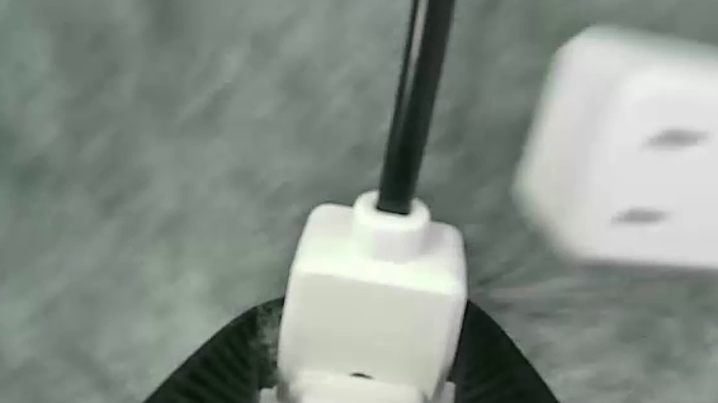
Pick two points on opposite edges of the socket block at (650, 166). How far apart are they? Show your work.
True span ≈ 3.6 cm
Opposite edges: (644, 264), (659, 36)
Span in pixels = √((659 − 644)² + (264 − 36)²) = 228 px
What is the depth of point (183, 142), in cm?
9.9
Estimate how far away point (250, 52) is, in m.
0.091
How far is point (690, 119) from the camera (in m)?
0.073
